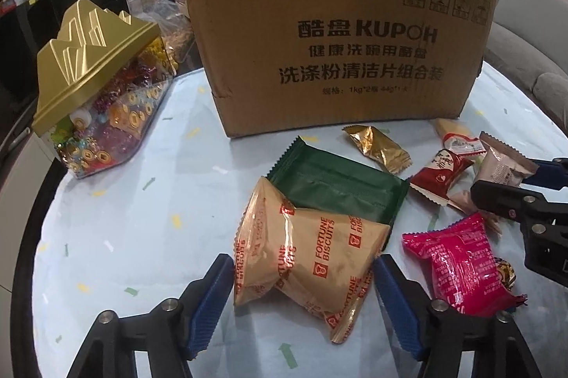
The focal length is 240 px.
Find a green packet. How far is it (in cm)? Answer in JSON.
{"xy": [346, 184], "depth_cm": 15.2}
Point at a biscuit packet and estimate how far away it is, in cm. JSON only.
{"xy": [307, 262], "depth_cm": 9.7}
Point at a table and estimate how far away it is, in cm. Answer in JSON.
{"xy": [131, 223], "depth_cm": 15.6}
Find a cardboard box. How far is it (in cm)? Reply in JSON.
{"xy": [338, 43], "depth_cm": 13.8}
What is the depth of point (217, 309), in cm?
8.7
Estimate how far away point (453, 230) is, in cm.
12.1
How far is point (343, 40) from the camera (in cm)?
13.6
